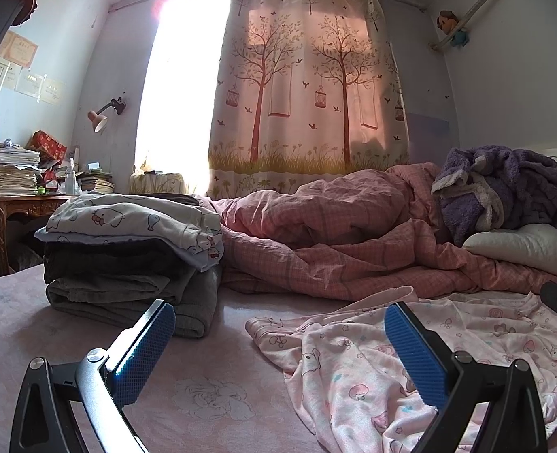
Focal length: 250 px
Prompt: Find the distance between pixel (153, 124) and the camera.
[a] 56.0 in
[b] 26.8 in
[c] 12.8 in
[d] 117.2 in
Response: a

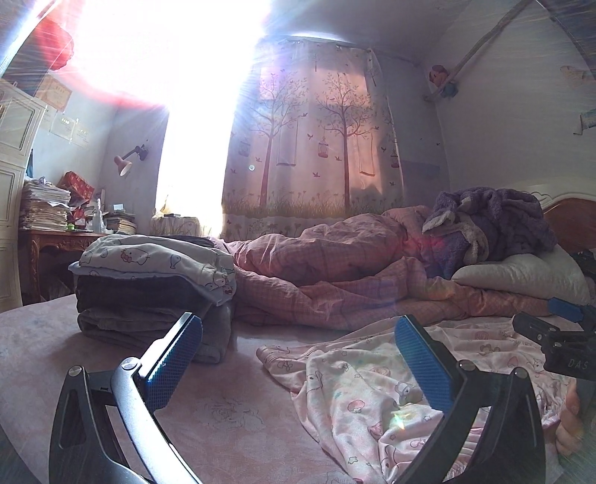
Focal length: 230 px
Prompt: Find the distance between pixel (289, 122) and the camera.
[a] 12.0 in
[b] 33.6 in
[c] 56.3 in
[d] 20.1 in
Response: c

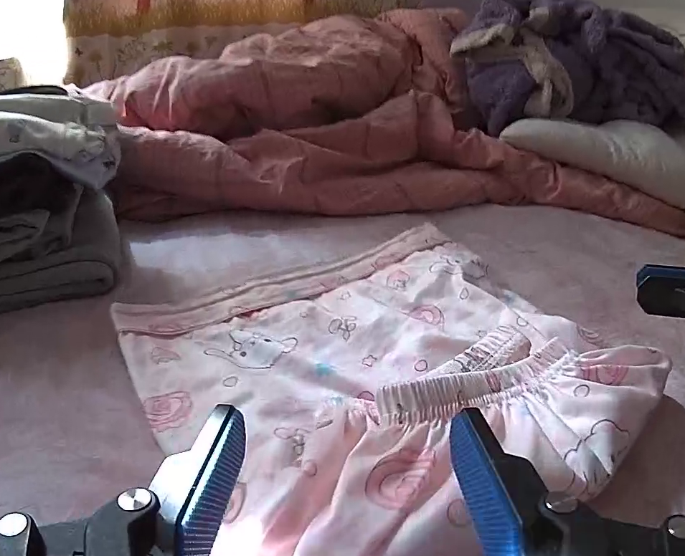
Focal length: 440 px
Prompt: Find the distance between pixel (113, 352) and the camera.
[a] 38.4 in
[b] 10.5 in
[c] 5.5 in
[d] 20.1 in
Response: b

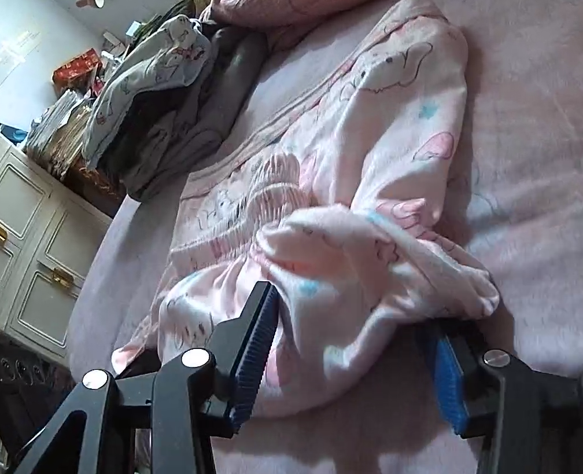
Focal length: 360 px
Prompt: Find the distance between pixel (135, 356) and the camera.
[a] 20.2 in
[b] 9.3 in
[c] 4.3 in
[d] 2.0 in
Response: b

